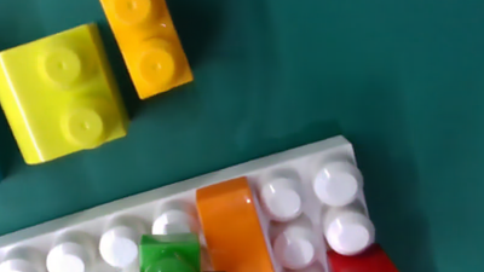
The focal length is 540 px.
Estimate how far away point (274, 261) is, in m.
0.321
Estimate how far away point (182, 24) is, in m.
0.323
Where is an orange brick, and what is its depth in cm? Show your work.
Pixel: (237, 244)
Edges: (209, 248), (262, 233)
Size in pixels = sqrt((262 - 209)^2 + (248 - 233)^2) = 55 px
Actual size ≈ 3.1 cm
Depth = focal length * actual size / size in pixels = 540 * 3.1 / 55 = 30.4 cm
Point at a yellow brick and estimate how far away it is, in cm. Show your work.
Pixel: (52, 79)
Edges: (6, 113), (112, 77)
Size in pixels = sqrt((112 - 6)^2 + (113 - 77)^2) = 112 px
Actual size ≈ 6.1 cm
Depth = focal length * actual size / size in pixels = 540 * 6.1 / 112 = 29.4 cm
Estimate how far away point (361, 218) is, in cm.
31.4
